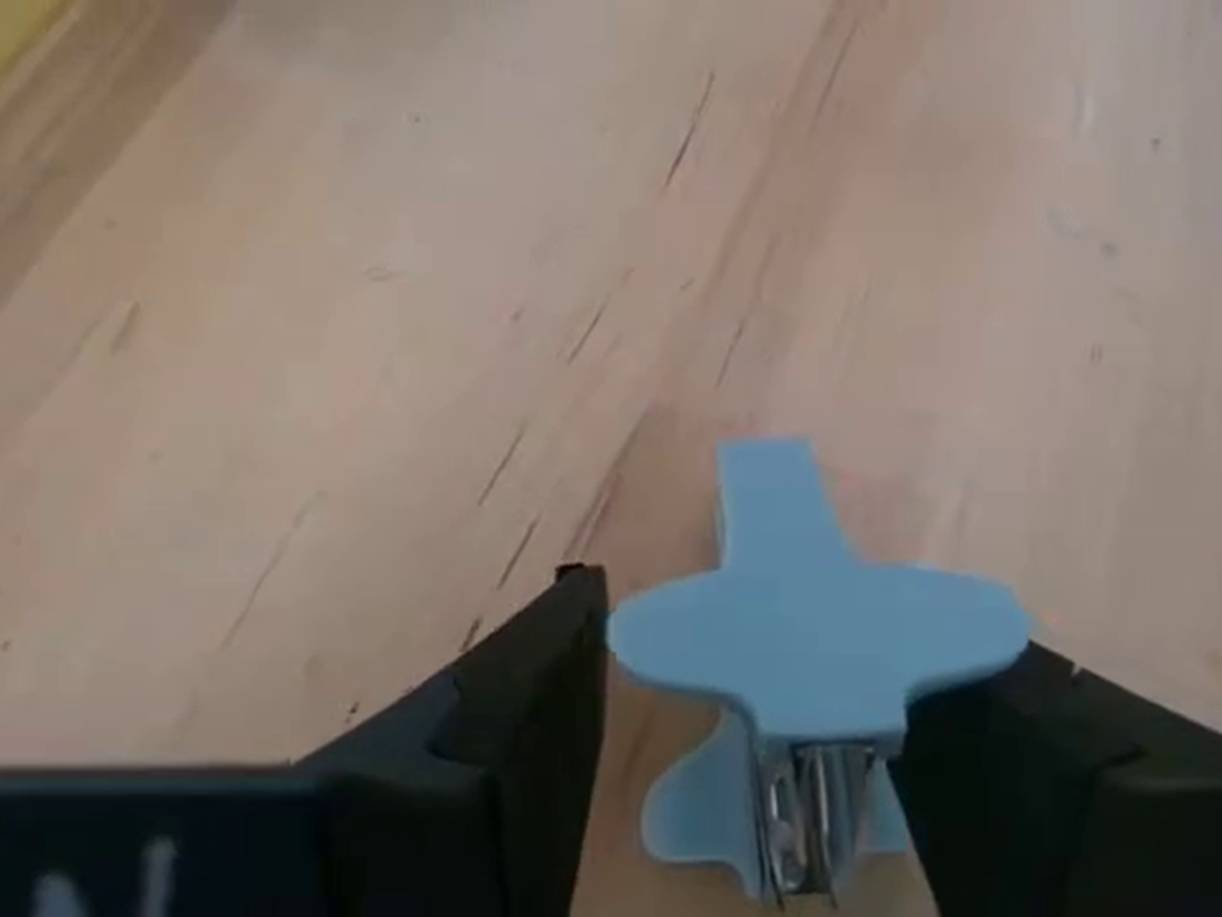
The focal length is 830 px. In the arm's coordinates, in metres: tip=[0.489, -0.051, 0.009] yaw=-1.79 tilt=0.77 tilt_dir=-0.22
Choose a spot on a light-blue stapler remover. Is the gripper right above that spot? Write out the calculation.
Light-blue stapler remover: at (810, 650)
Where the gripper would land: (739, 610)
Offset right in the image ≈ 0.004 m
Offset up in the image ≈ -0.012 m
Image right, in the arm's axes = (cos(yaw), sin(yaw)) = (cos(-1.79), sin(-1.79)) = (-0.217, -0.976)
Image up, in the arm's axes = (-sin(yaw), cos(yaw)) = (0.976, -0.217)
Move = offset right × image right + offset up × image up = 0.004 × (-0.217, -0.976) + (-0.012) × (0.976, -0.217) = (-0.013, -0.001) m
New position = tip + move = (0.489, -0.051) + (-0.013, -0.001) = (0.476, -0.052) m
Distance to move = √((-0.013)² + (-0.001)²) = 0.013 m
Lined up (within 0.02 m)? 0.013 < 0.02, so yes
